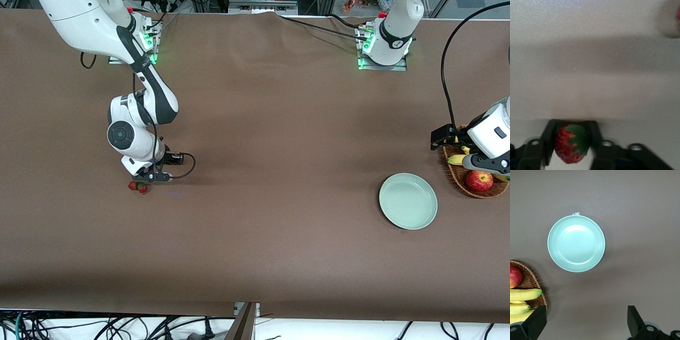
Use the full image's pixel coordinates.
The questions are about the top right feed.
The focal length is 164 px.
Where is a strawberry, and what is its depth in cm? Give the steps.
Location: (572, 143)
Endpoints: (555, 138), (588, 149)
Size in the image = √((588 − 555)² + (149 − 138)²) = 35 px
Real size ≈ 2.9 cm
Depth = focal length × real size / size in the image = 164 × 2.9 / 35 = 13.6 cm
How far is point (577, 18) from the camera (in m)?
0.127
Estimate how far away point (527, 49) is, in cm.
13.7
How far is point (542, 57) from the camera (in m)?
0.138
